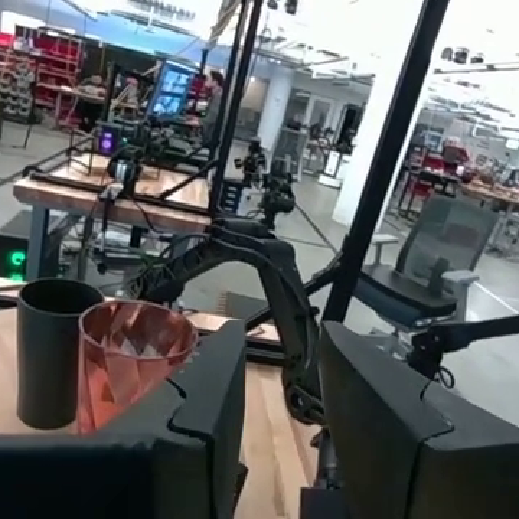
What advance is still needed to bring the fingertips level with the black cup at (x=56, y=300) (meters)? 0.317 meters
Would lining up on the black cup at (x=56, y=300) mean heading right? no
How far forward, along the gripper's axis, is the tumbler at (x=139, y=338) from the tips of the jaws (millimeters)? 247 millimeters
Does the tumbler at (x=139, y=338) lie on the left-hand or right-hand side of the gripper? left
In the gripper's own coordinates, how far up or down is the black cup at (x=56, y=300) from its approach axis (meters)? down by 0.133 meters
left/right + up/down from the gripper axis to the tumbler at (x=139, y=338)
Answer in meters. left by 0.100 meters / down by 0.135 meters
